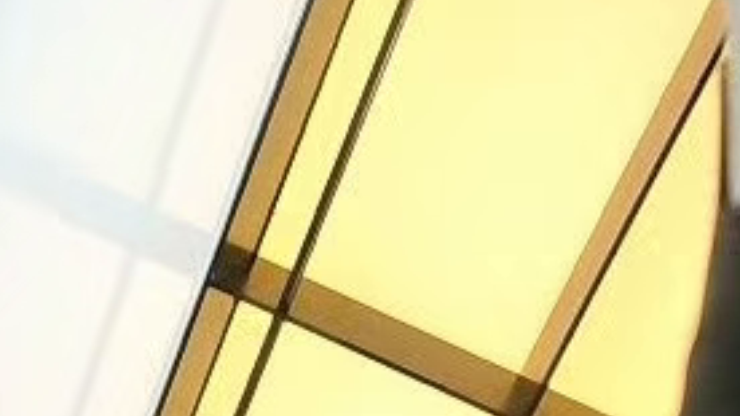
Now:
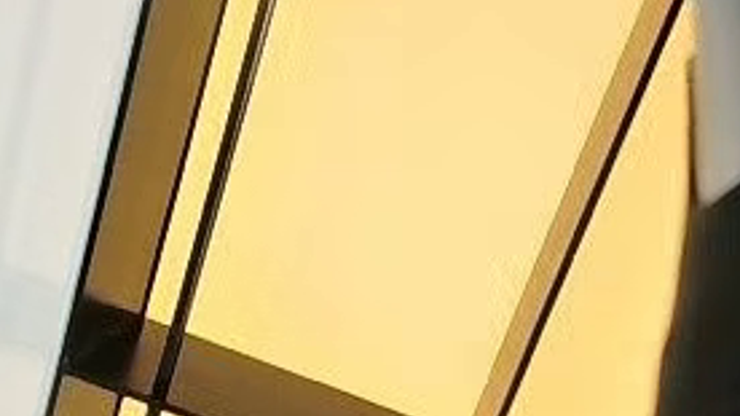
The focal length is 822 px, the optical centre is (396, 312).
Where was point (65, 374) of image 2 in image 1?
[210, 286]
